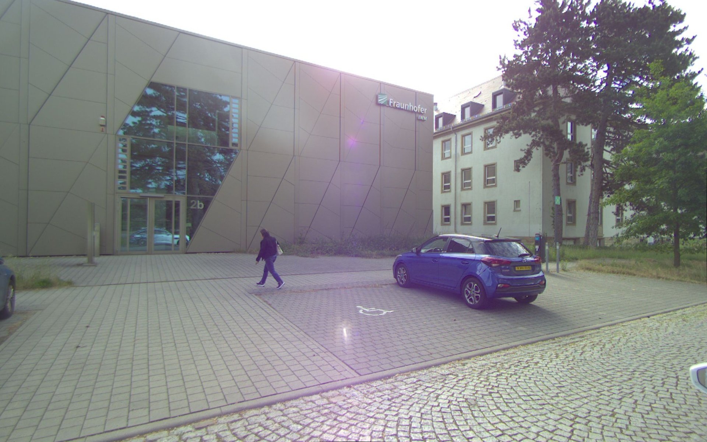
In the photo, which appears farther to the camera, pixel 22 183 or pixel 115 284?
pixel 22 183

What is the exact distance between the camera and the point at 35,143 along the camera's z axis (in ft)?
46.0

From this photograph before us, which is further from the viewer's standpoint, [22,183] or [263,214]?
[263,214]

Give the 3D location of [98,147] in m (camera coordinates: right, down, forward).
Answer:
(-10.66, -3.04, 14.99)

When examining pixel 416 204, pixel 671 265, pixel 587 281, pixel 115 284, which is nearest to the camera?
pixel 115 284

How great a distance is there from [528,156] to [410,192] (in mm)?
14007

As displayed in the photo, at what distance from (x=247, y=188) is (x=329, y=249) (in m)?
5.07

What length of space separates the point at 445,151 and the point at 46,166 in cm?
3921

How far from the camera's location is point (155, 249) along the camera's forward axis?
16076 mm

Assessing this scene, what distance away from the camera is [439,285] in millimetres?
8603

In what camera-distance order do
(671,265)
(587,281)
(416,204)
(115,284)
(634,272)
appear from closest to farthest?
(115,284), (587,281), (634,272), (671,265), (416,204)

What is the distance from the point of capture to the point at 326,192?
20204 millimetres

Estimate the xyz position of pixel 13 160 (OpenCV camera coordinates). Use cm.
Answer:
(-1292, -230, 1368)

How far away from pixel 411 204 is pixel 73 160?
17.4 metres

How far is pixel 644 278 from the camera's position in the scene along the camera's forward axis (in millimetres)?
11862

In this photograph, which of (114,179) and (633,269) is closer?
(633,269)

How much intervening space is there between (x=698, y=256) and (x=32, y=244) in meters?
29.6

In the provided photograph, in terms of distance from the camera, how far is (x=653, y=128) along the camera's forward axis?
581 inches

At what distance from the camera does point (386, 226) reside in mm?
22316

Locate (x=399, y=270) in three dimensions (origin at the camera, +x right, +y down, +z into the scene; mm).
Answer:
(1186, 1248, 9953)

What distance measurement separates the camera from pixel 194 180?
41.3 meters

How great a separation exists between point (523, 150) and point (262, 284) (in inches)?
1066

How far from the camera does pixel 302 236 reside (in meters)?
19.2
